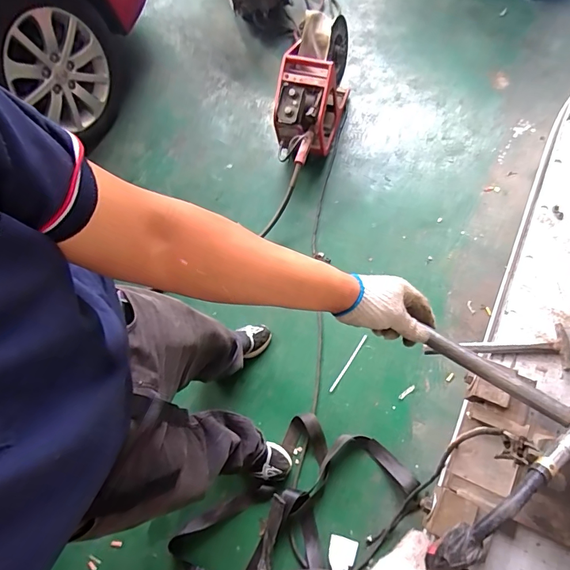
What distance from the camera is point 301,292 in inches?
18.87

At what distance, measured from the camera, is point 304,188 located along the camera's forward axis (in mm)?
1643

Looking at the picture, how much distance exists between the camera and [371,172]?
1.677m

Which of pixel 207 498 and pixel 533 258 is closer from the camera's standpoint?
pixel 533 258

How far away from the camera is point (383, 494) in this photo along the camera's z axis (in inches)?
47.22

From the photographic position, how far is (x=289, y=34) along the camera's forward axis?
6.679 feet

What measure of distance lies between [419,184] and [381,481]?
115.1cm

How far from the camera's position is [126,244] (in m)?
0.389

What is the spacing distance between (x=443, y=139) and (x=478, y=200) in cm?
32.8

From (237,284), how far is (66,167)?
0.192 meters

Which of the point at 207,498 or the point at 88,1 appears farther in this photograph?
the point at 88,1

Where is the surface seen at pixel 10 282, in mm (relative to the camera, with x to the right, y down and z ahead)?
(-170, -1, 276)

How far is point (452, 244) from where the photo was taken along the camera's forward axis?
1465 mm

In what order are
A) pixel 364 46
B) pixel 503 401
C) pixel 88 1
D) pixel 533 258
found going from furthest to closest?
pixel 364 46
pixel 88 1
pixel 533 258
pixel 503 401

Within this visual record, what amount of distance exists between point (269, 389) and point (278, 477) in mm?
282

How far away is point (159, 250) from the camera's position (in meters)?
0.419

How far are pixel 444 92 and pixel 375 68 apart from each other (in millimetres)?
346

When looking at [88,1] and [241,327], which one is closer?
[241,327]

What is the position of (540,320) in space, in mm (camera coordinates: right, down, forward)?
(563, 78, 818)

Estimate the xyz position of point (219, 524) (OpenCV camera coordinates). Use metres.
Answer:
(-0.197, 0.737, 1.243)

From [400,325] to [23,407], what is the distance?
0.403 m

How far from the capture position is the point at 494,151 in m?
1.602

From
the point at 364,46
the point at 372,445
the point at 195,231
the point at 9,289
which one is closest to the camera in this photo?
the point at 9,289
